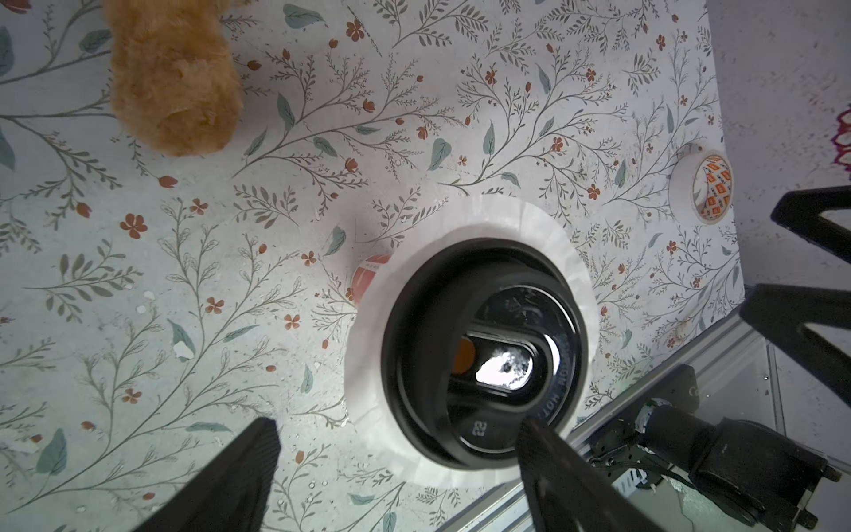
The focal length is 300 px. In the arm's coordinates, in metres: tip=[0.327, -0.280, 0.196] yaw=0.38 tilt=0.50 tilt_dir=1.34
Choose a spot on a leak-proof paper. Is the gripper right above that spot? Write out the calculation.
Leak-proof paper: at (368, 368)
Spot straight below the gripper: (389, 401)
Offset right in the picture ≈ -0.007 m
Offset up in the picture ≈ 0.012 m
Picture right, in the arm's axes = (cos(yaw), sin(yaw)) = (cos(0.38), sin(0.38)) = (0.929, 0.371)
Picture up, in the arm's axes = (-sin(yaw), cos(yaw)) = (-0.371, 0.929)
Move = offset right × picture right + offset up × picture up = -0.007 × (0.929, 0.371) + 0.012 × (-0.371, 0.929) = (-0.011, 0.009) m
Target = tip + move = (0.327, -0.280) + (-0.011, 0.009) = (0.316, -0.271) m
Length of the move = √((-0.011)² + 0.009²) = 0.014 m
Lined up (within 0.02 m)? 0.014 < 0.02, so yes
